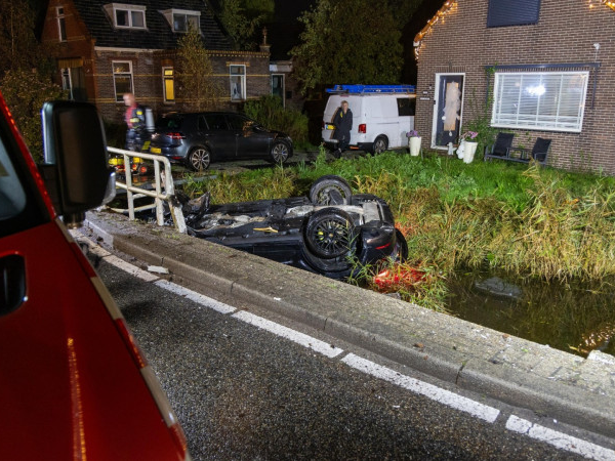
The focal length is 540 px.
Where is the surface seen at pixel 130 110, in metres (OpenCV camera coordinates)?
(-3.63, -2.47, 11.00)

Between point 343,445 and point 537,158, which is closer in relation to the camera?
point 343,445

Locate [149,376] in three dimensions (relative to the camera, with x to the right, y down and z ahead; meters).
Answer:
(-0.50, 0.46, 1.71)

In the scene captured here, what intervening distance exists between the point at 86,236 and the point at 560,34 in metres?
12.5

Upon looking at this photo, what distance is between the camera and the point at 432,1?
29910mm

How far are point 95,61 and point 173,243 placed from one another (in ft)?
64.6

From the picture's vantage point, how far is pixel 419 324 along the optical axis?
4.60 m

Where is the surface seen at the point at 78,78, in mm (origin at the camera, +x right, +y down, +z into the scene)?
(-10893, -7235, 25393)

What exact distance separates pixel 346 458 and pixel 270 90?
85.8 ft

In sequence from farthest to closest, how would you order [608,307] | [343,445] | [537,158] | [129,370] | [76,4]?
1. [76,4]
2. [537,158]
3. [608,307]
4. [343,445]
5. [129,370]

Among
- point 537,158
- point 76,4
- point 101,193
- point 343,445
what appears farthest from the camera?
point 76,4

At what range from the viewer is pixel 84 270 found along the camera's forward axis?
1775 millimetres

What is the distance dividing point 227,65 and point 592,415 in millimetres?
24930

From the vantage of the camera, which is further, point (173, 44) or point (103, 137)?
point (173, 44)

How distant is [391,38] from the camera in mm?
24463

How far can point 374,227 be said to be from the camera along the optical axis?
21.1ft

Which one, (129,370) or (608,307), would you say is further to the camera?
(608,307)

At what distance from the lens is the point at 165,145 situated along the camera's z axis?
577 inches

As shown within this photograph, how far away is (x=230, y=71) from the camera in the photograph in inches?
1027

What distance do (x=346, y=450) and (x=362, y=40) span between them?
2310cm

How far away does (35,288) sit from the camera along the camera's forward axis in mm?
1577

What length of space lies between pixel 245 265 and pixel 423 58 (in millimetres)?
13121

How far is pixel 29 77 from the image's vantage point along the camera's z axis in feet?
39.6
